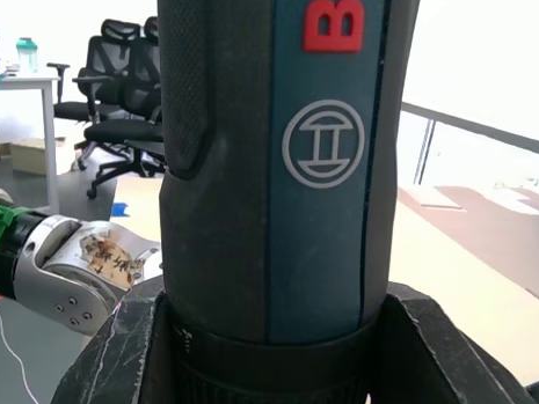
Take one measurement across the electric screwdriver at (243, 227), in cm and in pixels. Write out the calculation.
Physical size ≈ 3.5 cm
Opposite edges: (161, 227), (391, 227)
Size in pixels = 391 - 161 = 230 px
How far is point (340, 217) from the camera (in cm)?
6.4
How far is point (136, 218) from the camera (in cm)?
50.3
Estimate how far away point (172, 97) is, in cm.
6.4
